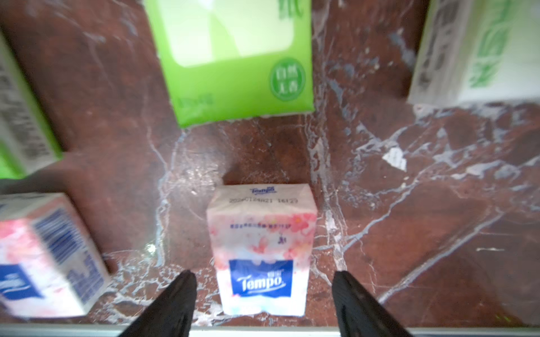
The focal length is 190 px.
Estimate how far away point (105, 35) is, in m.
0.086
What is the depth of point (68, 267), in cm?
11.7
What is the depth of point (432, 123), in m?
0.097
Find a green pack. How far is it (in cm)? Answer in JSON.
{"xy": [235, 47], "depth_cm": 6.1}
